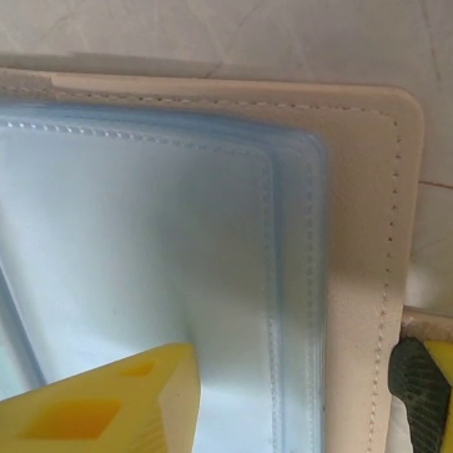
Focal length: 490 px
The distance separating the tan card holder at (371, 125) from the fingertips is 49 mm.
